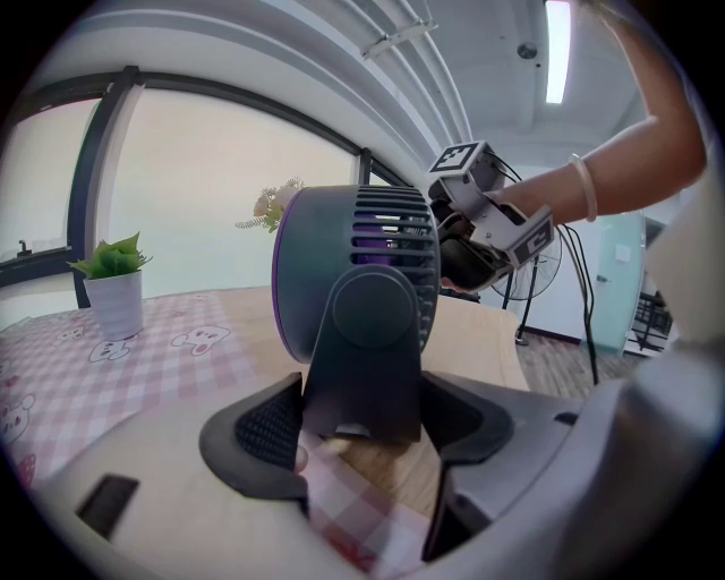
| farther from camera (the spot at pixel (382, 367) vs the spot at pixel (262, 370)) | the spot at pixel (262, 370) |
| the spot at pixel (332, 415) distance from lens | 0.095 m |
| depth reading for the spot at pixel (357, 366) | 0.091 m |
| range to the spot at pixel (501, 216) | 0.123 m |
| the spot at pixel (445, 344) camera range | 0.254 m |
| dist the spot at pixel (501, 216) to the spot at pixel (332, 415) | 0.209 m |
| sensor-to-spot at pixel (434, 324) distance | 0.340 m |
